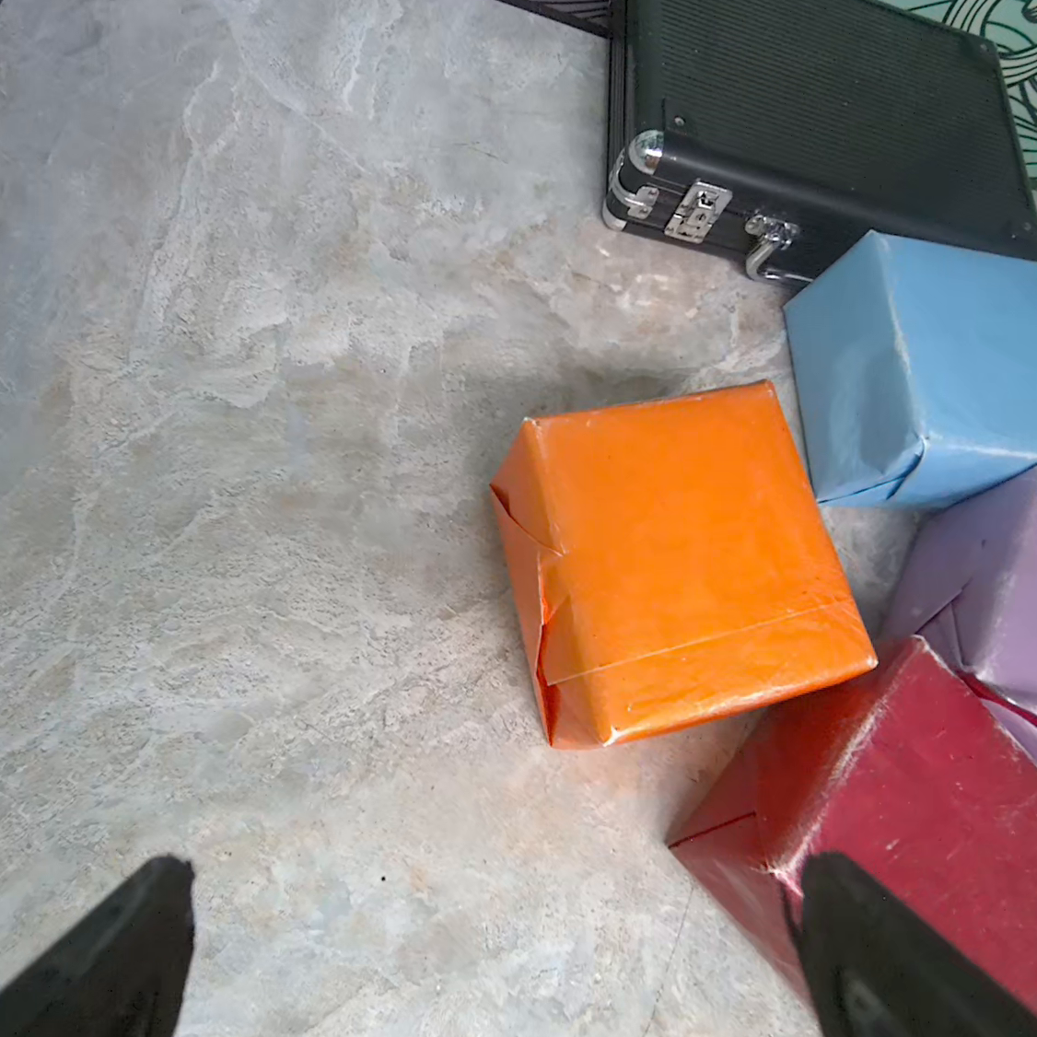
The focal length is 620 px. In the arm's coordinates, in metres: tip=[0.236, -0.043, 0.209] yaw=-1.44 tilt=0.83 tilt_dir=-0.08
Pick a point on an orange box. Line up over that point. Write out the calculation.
Orange box: pixel (674, 565)
Where the gripper would land: (396, 795)
Offset right in the picture ≈ 0.106 m
Offset up in the picture ≈ 0.087 m
Picture right, in the arm's axes = (cos(yaw), sin(yaw)) = (cos(-1.44), sin(-1.44)) = (0.130, -0.991)
Picture up, in the arm's axes = (-sin(yaw), cos(yaw)) = (0.991, 0.130)
Move = offset right × picture right + offset up × picture up = 0.106 × (0.130, -0.991) + 0.087 × (0.991, 0.130) = (0.100, -0.094) m
New position = tip + move = (0.236, -0.043) + (0.100, -0.094) = (0.336, -0.137) m
Length of the move = √(0.100² + (-0.094)²) = 0.137 m
Lined up already (within 0.02 m)? 0.137 ≥ 0.02, so no
